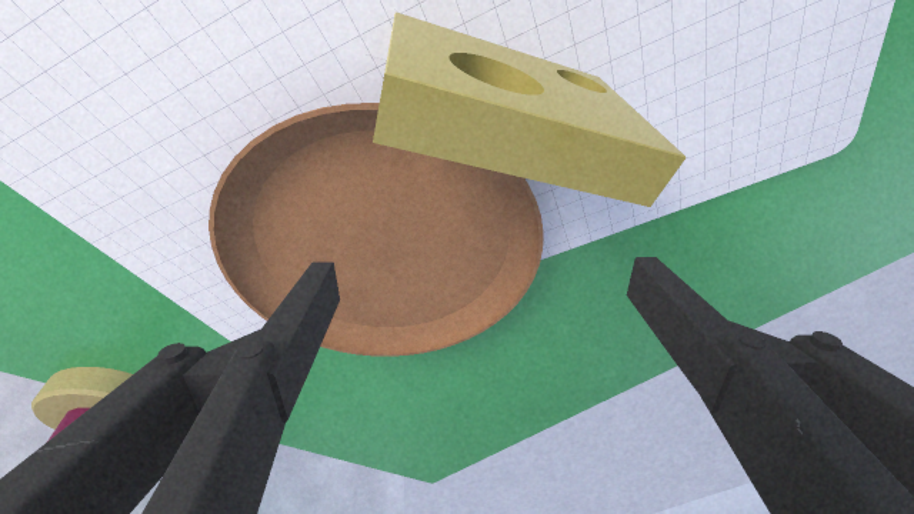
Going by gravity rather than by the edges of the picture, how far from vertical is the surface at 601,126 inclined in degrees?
1°
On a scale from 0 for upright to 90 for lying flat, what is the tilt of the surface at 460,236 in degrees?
90°
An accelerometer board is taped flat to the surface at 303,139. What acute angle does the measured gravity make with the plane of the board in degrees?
66°
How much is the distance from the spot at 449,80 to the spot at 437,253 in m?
0.15 m
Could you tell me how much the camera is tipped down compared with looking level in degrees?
48°
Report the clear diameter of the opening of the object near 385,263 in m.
0.20 m
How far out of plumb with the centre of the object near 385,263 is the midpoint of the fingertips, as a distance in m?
0.10 m
